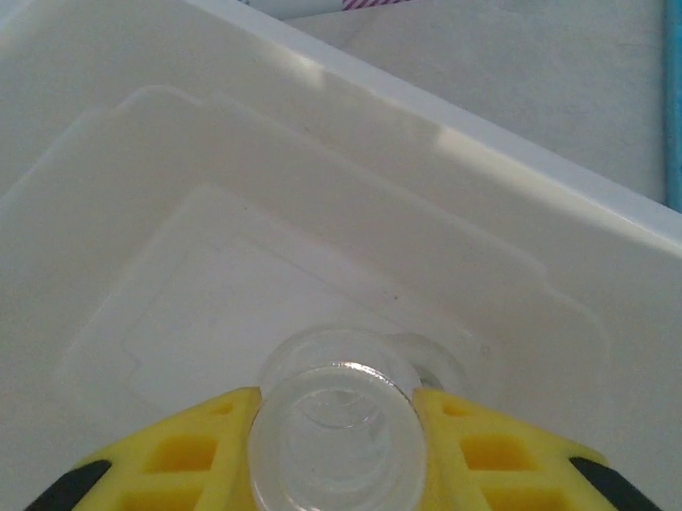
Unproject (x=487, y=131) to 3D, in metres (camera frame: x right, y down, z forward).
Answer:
(0.057, -0.047, 0.157)

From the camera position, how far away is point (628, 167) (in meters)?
0.350

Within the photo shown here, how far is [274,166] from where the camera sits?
0.841 feet

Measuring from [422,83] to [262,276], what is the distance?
8.81 inches

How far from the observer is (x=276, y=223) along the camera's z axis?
0.322 m

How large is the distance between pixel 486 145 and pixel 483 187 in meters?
0.020

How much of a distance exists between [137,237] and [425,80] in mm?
277

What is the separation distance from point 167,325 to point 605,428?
0.877 ft

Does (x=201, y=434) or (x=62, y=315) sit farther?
(x=62, y=315)

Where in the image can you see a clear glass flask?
(336,441)

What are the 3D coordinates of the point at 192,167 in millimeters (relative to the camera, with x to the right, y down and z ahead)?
(-106, -66, 309)

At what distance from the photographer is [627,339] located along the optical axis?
179 mm

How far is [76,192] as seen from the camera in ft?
0.782

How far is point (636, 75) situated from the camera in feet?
1.246

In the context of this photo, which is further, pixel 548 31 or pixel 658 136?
pixel 548 31

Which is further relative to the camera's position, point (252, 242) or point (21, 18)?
point (252, 242)

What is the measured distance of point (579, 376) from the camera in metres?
0.207

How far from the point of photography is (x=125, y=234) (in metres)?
0.293
